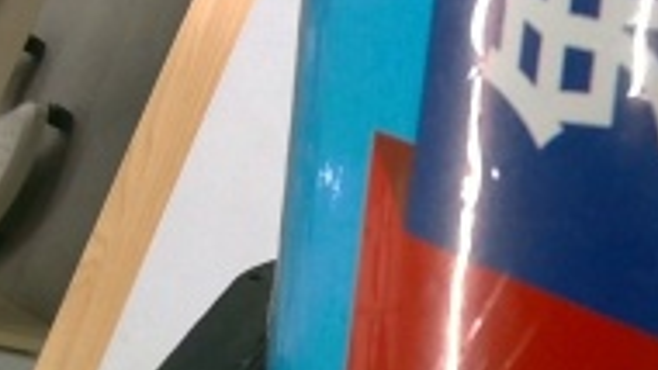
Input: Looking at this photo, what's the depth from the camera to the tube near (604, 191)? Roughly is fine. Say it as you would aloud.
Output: Six centimetres
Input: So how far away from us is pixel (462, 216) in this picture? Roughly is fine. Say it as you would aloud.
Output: Six centimetres
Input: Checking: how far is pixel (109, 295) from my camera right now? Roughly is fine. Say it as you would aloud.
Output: Forty-five centimetres
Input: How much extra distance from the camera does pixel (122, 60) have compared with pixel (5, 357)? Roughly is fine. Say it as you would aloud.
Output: Thirty-five centimetres
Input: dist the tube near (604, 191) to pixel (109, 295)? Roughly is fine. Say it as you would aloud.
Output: Forty-two centimetres
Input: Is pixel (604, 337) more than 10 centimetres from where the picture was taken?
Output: Nope
